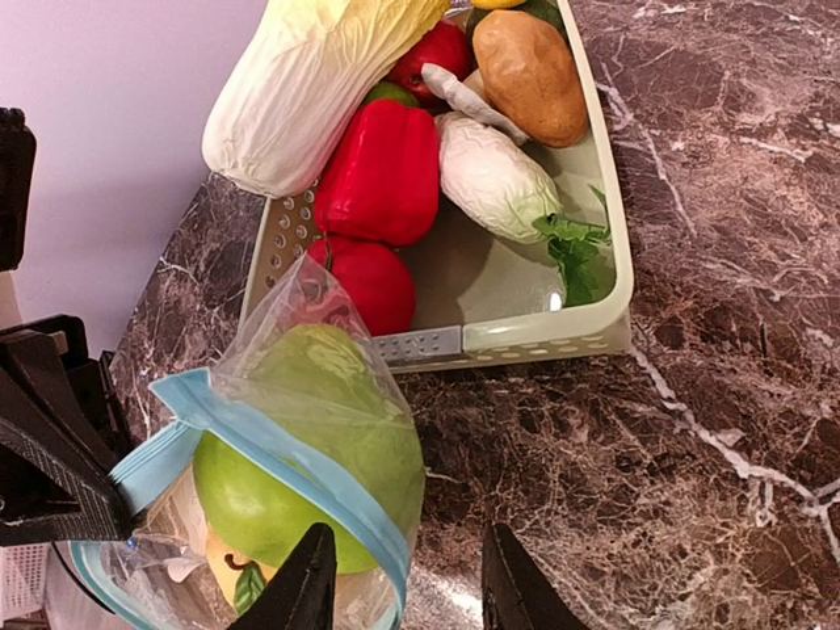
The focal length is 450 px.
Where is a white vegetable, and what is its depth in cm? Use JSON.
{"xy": [492, 171], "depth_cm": 22.4}
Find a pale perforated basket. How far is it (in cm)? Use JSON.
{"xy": [610, 309], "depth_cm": 13.8}
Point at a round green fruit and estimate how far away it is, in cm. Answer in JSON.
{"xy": [250, 496], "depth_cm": 10.3}
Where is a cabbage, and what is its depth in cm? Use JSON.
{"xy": [315, 79], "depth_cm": 22.1}
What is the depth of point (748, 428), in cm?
16.2
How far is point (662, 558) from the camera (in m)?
0.16
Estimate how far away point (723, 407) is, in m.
0.17
